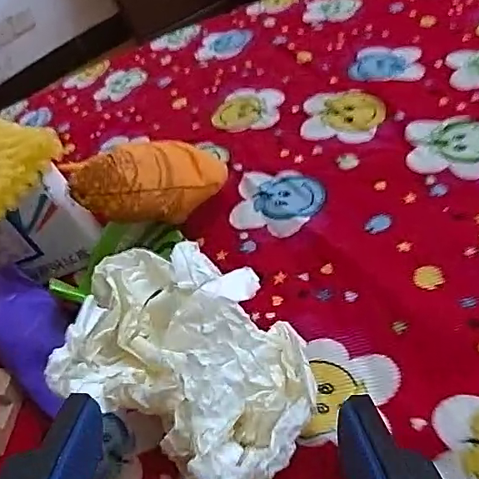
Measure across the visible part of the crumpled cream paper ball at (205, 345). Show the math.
Real span ≈ 4.4 cm
Opposite edges: (155, 416), (255, 276)
Span in pixels = √((255 − 155)² + (416 − 276)²) = 172 px
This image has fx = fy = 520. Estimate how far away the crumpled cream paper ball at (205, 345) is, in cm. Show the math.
Depth = focal length × real span / span in pixels = 520 × 4.4 / 172 = 13.3 cm
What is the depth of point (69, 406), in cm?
10.7
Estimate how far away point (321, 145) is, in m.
0.211
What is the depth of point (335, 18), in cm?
27.9
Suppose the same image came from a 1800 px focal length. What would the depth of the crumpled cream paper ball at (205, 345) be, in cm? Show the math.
Depth = focal length × real span / span in pixels = 1800 × 4.4 / 172 = 46.0 cm
